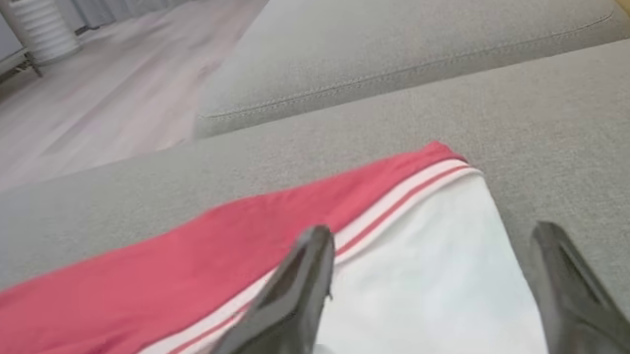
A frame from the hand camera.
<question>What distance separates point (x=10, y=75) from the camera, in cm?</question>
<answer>320.7 centimetres</answer>
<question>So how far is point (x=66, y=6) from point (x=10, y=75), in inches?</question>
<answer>37.7 inches</answer>
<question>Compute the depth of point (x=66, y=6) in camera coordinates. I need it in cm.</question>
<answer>393.2 centimetres</answer>
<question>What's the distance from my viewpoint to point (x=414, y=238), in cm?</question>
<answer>19.7 centimetres</answer>
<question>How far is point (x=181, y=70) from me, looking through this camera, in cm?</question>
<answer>220.9 centimetres</answer>
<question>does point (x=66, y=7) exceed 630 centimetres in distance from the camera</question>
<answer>no</answer>
